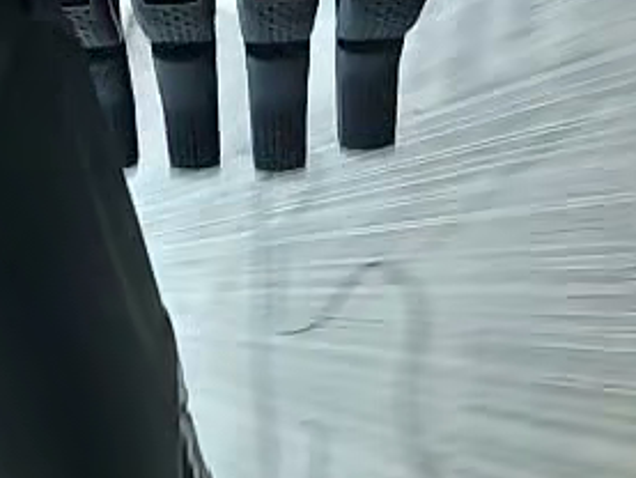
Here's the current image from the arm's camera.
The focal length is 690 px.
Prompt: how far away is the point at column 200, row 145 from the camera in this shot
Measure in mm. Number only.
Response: 170

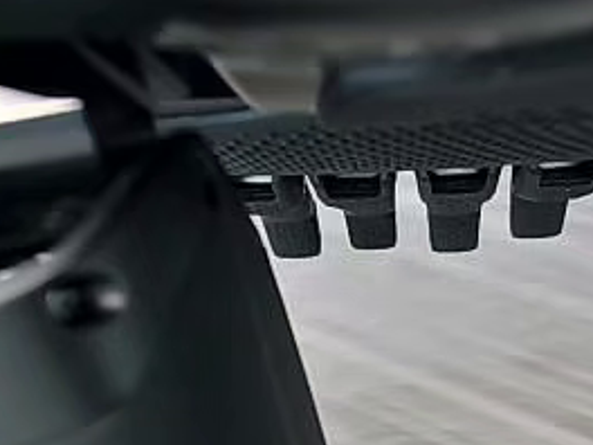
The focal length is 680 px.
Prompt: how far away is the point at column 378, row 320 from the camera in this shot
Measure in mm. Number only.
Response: 699

